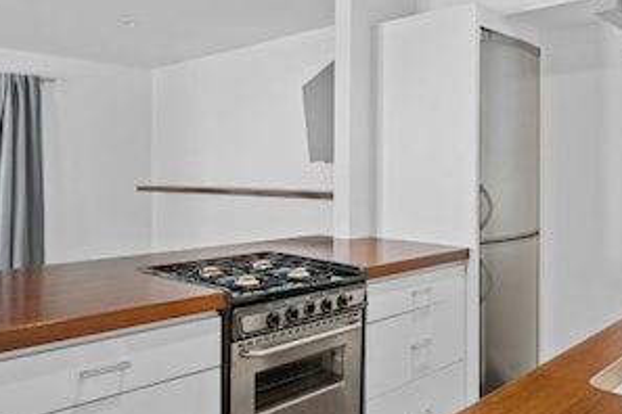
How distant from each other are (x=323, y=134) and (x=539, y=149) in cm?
169

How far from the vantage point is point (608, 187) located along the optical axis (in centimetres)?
250

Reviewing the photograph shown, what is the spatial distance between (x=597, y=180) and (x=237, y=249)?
169 cm

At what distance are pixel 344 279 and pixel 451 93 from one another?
1.01 meters

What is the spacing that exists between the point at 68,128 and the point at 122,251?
130 cm

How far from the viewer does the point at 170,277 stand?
2.00 meters

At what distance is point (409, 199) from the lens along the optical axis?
272 cm

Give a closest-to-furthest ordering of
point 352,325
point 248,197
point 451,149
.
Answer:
1. point 352,325
2. point 451,149
3. point 248,197

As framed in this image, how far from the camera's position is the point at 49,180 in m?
5.65

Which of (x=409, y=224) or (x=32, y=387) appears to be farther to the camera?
(x=409, y=224)

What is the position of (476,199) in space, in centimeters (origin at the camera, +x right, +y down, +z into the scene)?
(73, -3, 245)

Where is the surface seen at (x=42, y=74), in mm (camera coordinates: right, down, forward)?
(-2302, -1191, 5512)

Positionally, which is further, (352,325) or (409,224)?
(409,224)

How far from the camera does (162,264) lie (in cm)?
225

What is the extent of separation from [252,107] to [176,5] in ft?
4.11

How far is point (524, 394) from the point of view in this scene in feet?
3.23

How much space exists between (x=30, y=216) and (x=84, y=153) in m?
0.75

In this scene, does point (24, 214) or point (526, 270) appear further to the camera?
point (24, 214)

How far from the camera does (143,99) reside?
614 centimetres

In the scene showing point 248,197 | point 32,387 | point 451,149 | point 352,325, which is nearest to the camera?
point 32,387

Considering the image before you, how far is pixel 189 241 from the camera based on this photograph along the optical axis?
224 inches

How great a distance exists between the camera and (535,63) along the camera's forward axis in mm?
2693

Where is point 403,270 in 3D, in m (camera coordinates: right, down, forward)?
(0.37, 0.24, 2.23)
